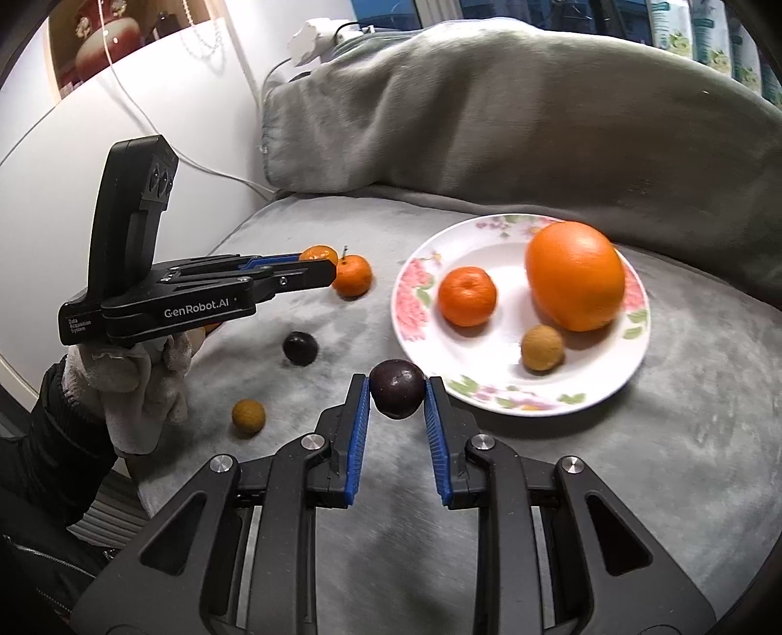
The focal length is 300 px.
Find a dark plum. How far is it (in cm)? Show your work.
Pixel: (397, 394)
Opposite edges: (397, 359), (397, 419)
Span in pixels = 419 - 359 = 60 px
Physical span ≈ 2.4 cm
Distance = focal length × physical span / span in pixels = 300 × 2.4 / 60 = 12.0 cm
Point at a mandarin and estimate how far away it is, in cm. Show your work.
Pixel: (467, 296)
Opposite edges: (467, 266), (467, 327)
Span in pixels = 327 - 266 = 61 px
Physical span ≈ 3.9 cm
Distance = focal length × physical span / span in pixels = 300 × 3.9 / 61 = 19.2 cm
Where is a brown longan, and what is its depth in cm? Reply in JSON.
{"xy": [541, 348], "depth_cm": 15.4}
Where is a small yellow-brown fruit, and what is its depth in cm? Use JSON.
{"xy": [248, 415], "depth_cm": 17.4}
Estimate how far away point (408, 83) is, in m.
0.24
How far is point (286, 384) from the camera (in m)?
0.21
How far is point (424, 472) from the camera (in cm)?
14.3
